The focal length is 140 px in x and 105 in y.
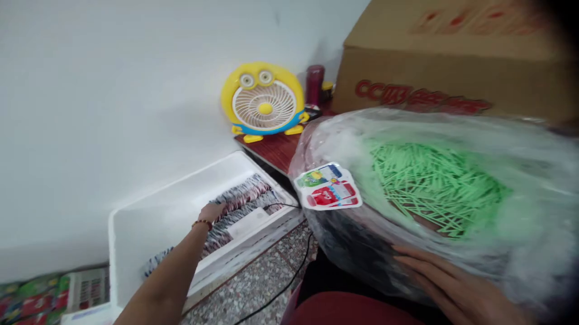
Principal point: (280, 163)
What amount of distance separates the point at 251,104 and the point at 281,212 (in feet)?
1.44

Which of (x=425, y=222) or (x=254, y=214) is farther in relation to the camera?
(x=254, y=214)

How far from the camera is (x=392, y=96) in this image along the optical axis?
389 millimetres

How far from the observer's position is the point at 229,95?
0.38m

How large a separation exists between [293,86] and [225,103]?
20.1cm

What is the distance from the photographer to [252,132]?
50.1cm

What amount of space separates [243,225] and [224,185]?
288mm

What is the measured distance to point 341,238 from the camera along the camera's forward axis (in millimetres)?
337

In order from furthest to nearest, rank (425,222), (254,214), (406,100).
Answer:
(254,214) → (406,100) → (425,222)

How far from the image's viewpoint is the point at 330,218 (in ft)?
1.16

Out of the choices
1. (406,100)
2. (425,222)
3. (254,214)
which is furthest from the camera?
(254,214)

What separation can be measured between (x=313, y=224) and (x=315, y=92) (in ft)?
2.01

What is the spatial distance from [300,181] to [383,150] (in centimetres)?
25.1

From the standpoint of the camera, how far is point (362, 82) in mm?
424

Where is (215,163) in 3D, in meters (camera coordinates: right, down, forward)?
(-0.306, -0.003, 0.669)

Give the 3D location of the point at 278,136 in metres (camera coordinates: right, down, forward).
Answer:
(-0.008, -0.139, 0.553)

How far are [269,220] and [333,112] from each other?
0.62 m

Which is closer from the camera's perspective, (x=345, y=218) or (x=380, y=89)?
(x=345, y=218)

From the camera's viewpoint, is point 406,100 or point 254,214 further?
point 254,214

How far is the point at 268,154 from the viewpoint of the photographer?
0.49 m

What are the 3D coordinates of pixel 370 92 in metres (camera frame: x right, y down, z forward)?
(0.273, -0.288, 0.430)

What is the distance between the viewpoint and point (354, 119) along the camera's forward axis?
1.151 ft

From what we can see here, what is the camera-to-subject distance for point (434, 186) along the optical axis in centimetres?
34.3
